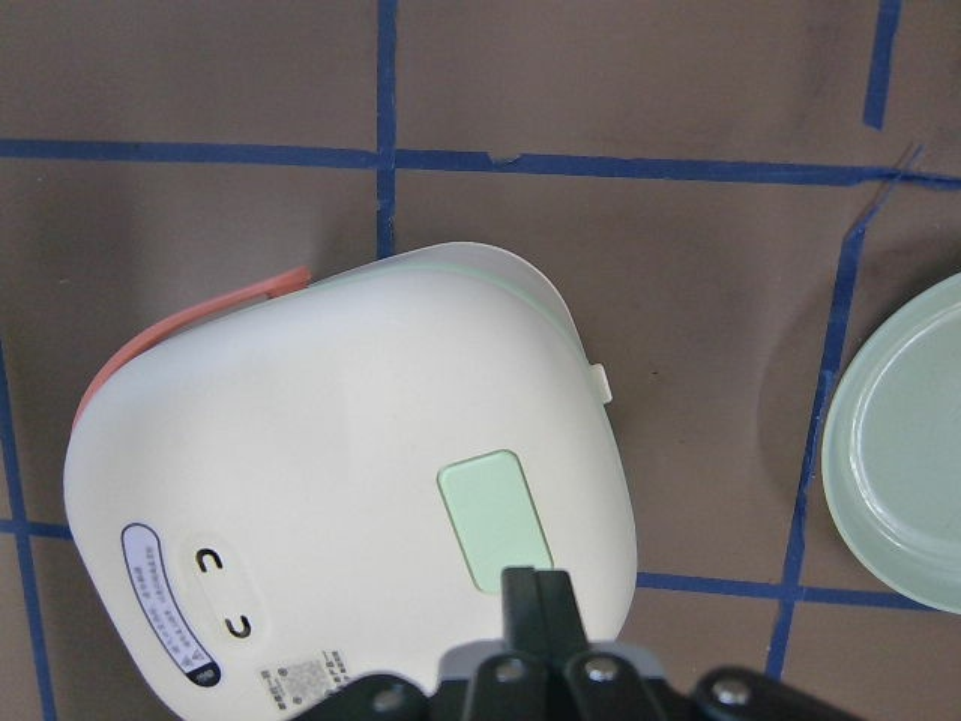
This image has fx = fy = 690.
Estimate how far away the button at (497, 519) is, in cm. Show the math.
Actual size ≈ 2.6 cm
Edges: (455, 535), (535, 507)
Apparent size = √((535 − 455)² + (535 − 507)²) = 85 px
Depth = focal length × actual size / apparent size = 690 × 2.6 / 85 = 21.1 cm
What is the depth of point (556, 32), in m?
0.345
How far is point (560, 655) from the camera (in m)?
0.122
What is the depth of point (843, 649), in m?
0.420
